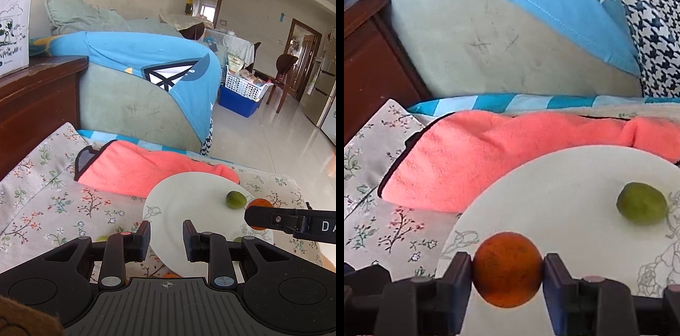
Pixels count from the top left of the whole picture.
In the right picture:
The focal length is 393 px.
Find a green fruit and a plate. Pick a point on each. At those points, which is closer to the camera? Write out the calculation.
Green fruit: at (642, 203), depth ≈ 24.9 cm
Plate: at (563, 195), depth ≈ 30.8 cm
Comparison: 24.9 < 30.8
Closer to the camera: green fruit
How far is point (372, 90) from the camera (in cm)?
50.3
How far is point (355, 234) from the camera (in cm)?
39.6
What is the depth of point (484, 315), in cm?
25.8
